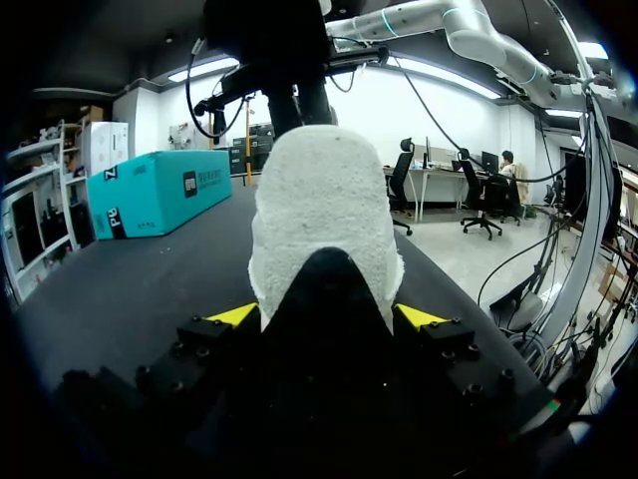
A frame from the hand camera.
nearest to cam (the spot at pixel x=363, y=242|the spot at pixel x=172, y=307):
the spot at pixel x=363, y=242
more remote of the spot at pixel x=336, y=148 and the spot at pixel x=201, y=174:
the spot at pixel x=201, y=174
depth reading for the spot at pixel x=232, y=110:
252 cm
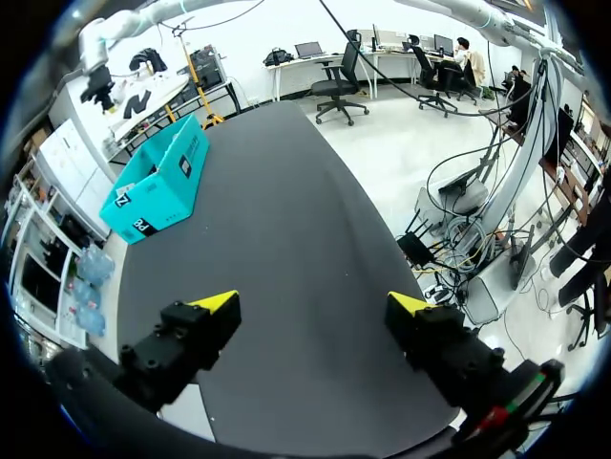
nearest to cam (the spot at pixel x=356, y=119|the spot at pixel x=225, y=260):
the spot at pixel x=225, y=260
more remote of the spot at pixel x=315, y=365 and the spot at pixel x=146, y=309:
the spot at pixel x=146, y=309
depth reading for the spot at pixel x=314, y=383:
21 cm
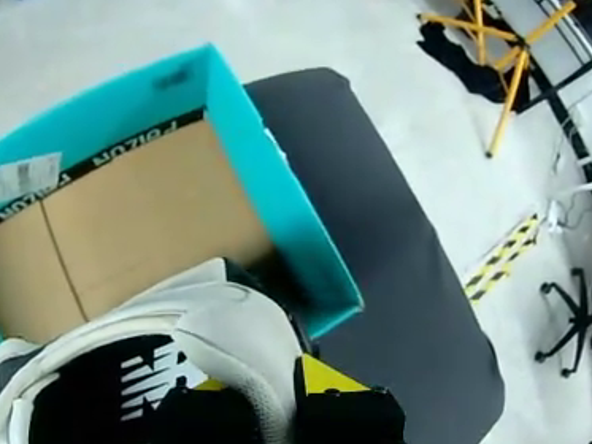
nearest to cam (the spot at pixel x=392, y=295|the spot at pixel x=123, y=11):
the spot at pixel x=392, y=295
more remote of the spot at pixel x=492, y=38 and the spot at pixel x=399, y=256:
the spot at pixel x=492, y=38
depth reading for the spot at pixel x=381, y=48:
159 cm
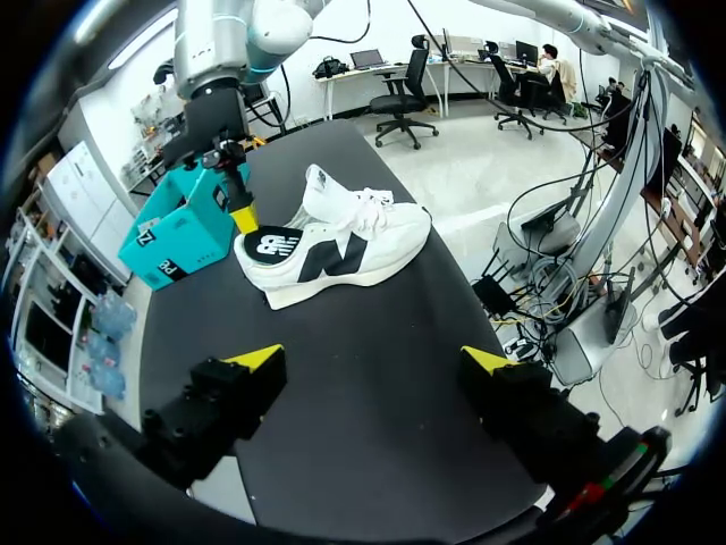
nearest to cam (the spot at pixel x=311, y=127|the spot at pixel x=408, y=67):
the spot at pixel x=311, y=127
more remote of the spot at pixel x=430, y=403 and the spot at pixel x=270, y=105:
the spot at pixel x=270, y=105
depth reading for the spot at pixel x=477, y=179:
164 cm
